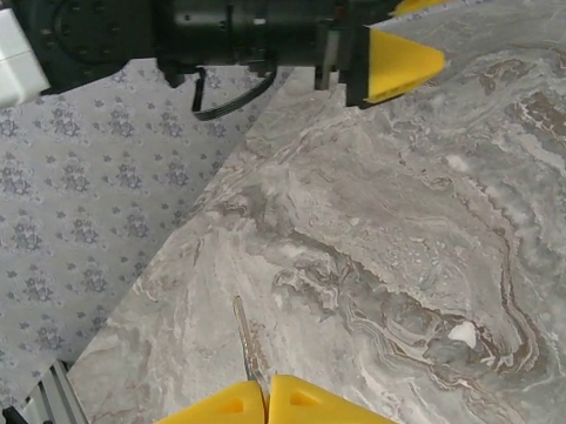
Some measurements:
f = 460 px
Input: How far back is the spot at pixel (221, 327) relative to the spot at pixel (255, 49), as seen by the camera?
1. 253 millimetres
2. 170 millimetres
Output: 1
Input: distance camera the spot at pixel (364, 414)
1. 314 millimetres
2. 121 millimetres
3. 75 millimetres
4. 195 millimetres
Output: 3
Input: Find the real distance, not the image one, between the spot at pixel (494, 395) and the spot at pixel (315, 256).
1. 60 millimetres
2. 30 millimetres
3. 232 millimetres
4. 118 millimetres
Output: 3
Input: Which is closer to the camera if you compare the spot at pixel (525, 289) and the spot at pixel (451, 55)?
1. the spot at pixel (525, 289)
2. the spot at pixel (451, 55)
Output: 1
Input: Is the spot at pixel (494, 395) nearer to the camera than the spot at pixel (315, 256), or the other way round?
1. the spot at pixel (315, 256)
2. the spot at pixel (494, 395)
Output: 2
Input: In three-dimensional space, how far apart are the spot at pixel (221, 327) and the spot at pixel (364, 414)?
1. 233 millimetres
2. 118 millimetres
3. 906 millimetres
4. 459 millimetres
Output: 4
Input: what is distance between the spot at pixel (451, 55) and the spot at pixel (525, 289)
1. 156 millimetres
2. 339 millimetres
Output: 2
